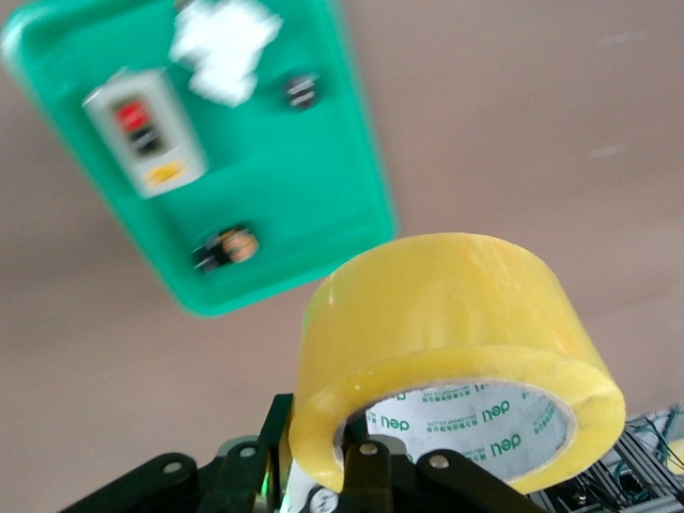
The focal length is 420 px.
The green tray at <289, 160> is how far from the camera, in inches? 17.4 in.
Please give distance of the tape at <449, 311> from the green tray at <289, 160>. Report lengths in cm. 36.2 cm.
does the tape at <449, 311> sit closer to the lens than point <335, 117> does Yes.
